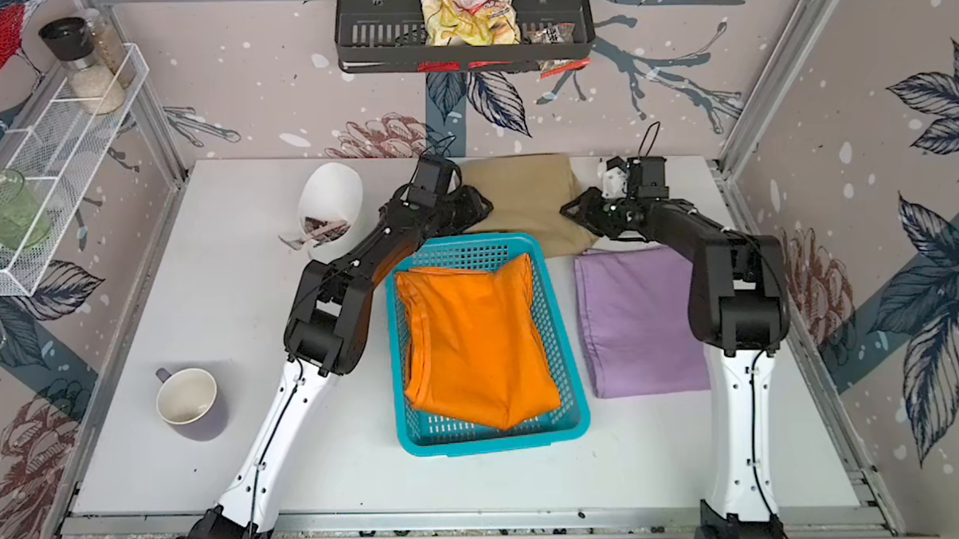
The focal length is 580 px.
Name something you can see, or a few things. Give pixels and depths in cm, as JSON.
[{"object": "black lid spice jar", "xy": [96, 91], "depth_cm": 84.4}, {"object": "clear spice jar", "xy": [111, 48], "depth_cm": 87.1}, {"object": "small red snack packet", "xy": [577, 64], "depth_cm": 92.1}]
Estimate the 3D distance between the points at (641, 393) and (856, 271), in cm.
42.1
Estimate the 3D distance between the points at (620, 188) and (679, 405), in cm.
38.2
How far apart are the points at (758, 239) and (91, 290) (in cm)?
101.7
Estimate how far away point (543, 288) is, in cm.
92.8
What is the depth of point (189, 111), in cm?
118.1
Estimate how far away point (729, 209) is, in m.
1.179
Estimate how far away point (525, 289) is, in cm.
93.4
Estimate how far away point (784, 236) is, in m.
1.103
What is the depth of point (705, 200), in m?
1.204
